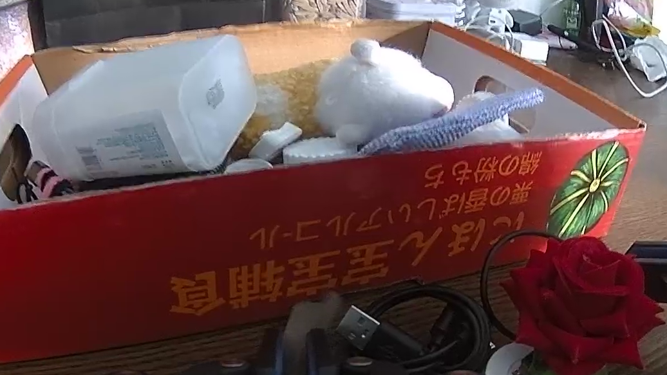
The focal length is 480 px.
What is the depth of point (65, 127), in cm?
18.3
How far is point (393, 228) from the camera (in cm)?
17.6
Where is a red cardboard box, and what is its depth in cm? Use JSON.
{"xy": [114, 268], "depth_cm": 14.9}
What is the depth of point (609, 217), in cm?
22.8
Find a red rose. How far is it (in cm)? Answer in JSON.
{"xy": [586, 311], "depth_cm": 13.7}
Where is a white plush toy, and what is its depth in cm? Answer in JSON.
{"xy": [375, 91], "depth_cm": 20.9}
